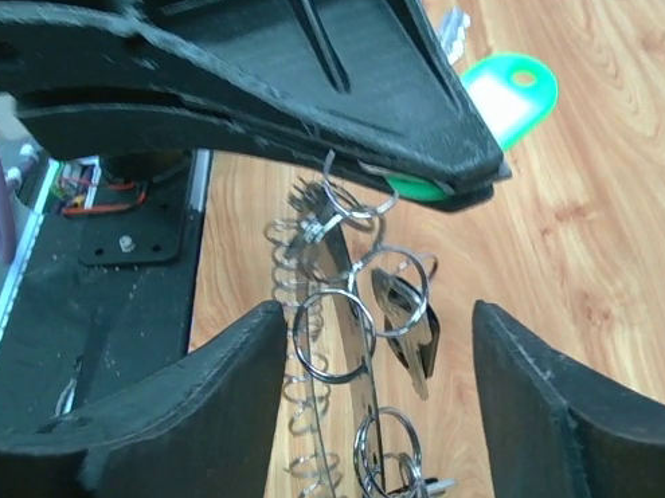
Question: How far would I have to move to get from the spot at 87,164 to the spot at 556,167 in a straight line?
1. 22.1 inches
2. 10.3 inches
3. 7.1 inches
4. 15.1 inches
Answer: 4.

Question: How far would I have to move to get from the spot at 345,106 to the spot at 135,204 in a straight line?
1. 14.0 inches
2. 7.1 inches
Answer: 1.

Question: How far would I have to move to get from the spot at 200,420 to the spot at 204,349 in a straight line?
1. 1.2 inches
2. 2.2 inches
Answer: 1.

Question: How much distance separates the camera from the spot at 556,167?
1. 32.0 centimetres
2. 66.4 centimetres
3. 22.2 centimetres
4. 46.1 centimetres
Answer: 4.

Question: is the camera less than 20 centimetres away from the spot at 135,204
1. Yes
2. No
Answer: 2.

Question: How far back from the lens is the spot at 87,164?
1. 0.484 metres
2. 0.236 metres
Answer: 1.

